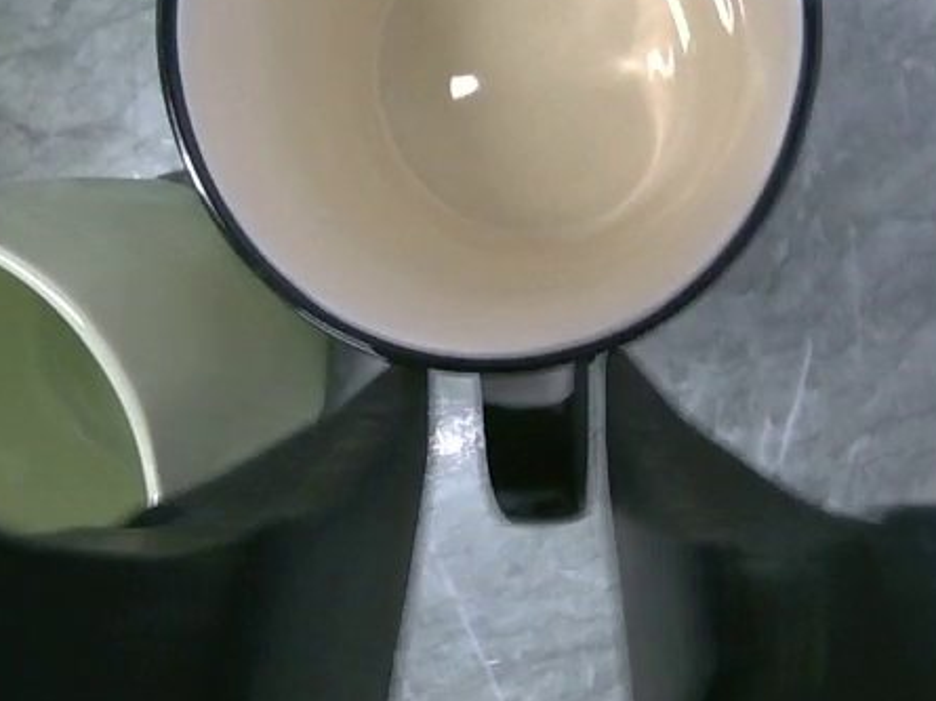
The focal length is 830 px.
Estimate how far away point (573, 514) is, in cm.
13.5
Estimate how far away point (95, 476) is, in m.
0.202
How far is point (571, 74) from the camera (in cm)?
18.7
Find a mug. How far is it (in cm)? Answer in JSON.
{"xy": [493, 28], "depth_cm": 18.7}
